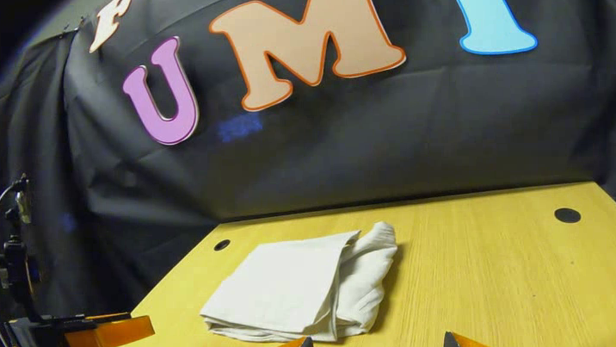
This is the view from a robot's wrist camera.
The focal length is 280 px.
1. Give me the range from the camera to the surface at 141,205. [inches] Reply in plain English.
The surface at 141,205 sits 34.4in from the camera.
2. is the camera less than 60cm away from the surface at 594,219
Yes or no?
Yes
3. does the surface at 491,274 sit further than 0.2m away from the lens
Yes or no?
Yes
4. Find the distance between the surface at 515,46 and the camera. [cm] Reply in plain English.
The surface at 515,46 has a depth from the camera of 37.1cm.
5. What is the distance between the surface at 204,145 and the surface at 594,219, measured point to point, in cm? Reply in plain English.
Measured point to point, the surface at 204,145 and the surface at 594,219 are 91.3cm apart.
